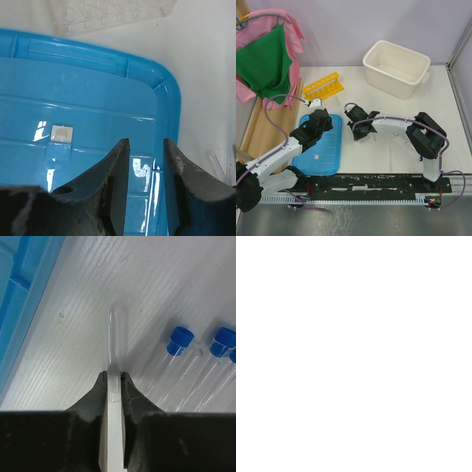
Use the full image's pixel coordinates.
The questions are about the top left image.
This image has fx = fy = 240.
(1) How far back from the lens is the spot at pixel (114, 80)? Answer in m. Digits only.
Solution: 0.254
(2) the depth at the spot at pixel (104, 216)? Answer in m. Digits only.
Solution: 0.066
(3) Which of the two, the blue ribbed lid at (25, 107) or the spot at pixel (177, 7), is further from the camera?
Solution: spot at pixel (177, 7)
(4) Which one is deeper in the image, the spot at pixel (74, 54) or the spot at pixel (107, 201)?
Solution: spot at pixel (74, 54)
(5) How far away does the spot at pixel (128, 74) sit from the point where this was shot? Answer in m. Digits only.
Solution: 0.259
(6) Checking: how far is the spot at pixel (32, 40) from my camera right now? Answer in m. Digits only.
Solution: 0.248
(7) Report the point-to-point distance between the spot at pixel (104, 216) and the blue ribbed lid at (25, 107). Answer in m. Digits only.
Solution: 0.199
